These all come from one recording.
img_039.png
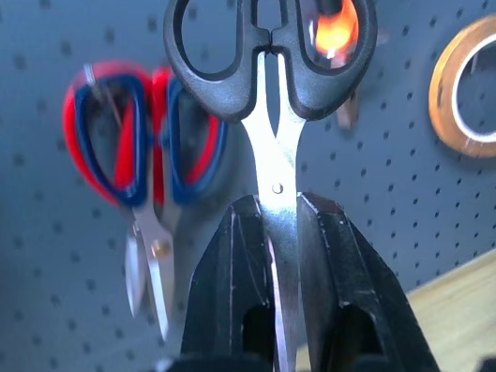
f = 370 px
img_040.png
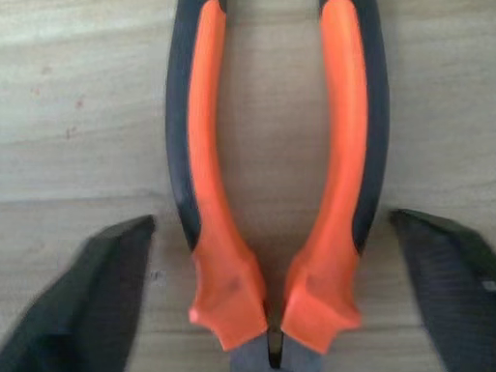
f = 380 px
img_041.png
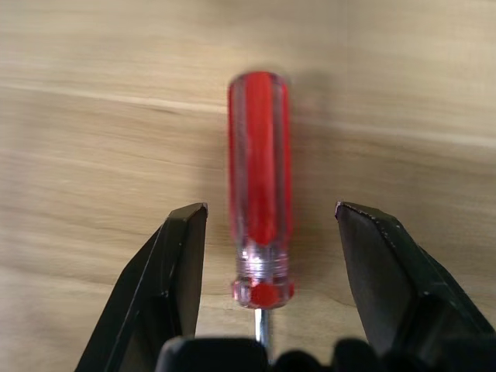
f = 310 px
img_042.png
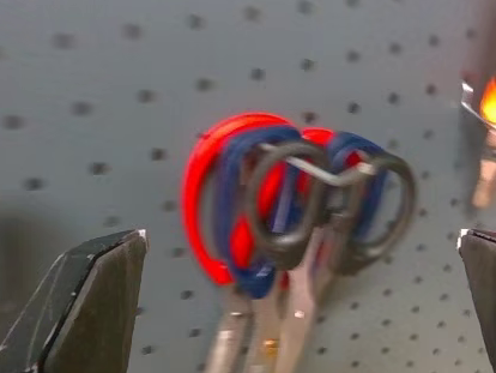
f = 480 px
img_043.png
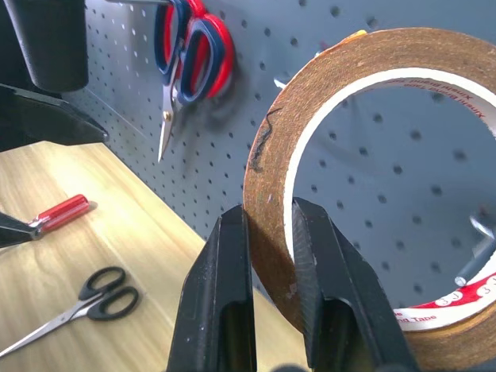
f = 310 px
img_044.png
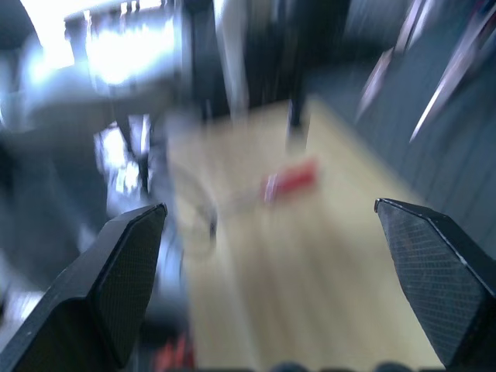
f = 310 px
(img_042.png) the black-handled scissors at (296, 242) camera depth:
202 mm
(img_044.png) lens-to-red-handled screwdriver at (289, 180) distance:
424 mm
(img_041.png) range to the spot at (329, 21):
140 mm
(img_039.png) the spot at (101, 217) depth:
238 mm
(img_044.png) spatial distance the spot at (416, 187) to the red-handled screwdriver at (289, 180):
157 mm
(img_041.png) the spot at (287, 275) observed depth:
110 mm
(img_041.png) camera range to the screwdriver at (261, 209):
109 mm
